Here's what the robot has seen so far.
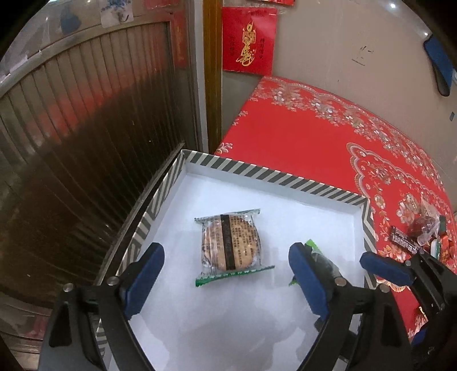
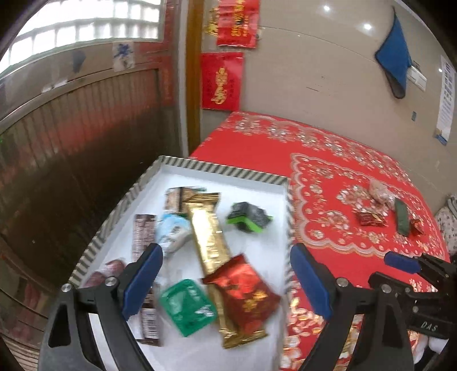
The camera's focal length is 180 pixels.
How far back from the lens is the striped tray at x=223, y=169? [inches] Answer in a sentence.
The depth of the striped tray at x=223, y=169 is 11.1 inches.
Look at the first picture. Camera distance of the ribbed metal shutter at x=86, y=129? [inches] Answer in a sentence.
The image puts the ribbed metal shutter at x=86, y=129 at a depth of 8.1 inches.
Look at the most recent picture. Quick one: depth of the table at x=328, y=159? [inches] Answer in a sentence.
Looking through the camera, the table at x=328, y=159 is about 16.3 inches away.
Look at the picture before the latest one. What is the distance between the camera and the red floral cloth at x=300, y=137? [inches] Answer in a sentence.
The camera's distance to the red floral cloth at x=300, y=137 comes out to 10.5 inches.
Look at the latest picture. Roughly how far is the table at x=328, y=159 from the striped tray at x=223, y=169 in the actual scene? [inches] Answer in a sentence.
Measured point to point, the table at x=328, y=159 and the striped tray at x=223, y=169 are 12.6 inches apart.
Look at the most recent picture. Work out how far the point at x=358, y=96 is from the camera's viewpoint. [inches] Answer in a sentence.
The camera sees the point at x=358, y=96 at a depth of 18.5 inches.
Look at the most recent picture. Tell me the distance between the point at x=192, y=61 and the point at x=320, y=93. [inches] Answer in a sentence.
The estimated distance from the point at x=320, y=93 to the point at x=192, y=61 is 20.4 inches.
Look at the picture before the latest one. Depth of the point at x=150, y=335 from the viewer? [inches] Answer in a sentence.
The range from the camera to the point at x=150, y=335 is 4.3 inches.
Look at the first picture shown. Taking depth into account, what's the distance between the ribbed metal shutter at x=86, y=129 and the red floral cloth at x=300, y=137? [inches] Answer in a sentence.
The direct distance between the ribbed metal shutter at x=86, y=129 and the red floral cloth at x=300, y=137 works out to 14.3 inches.
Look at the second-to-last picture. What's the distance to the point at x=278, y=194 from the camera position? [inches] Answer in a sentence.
Relative to the camera, the point at x=278, y=194 sits at a depth of 7.4 inches.
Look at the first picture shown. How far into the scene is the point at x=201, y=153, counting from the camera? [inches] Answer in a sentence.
The depth of the point at x=201, y=153 is 7.0 inches.
